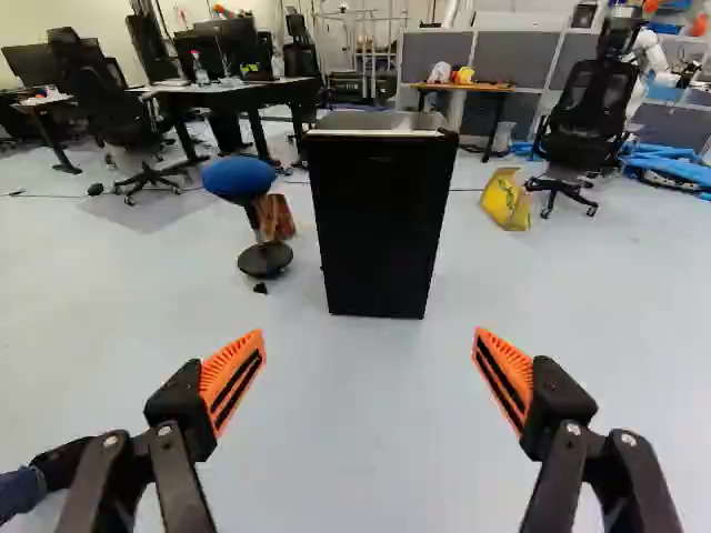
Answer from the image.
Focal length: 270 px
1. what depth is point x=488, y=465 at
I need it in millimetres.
approx. 819 mm
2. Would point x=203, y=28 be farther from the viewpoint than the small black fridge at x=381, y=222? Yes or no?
yes
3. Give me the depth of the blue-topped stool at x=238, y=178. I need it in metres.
approx. 1.101 m
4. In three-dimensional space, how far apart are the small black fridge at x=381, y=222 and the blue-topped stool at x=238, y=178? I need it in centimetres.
approx. 65.0 cm
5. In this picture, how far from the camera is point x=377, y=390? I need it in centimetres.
approx. 98.9 cm
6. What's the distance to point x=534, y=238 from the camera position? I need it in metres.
approx. 1.762 m
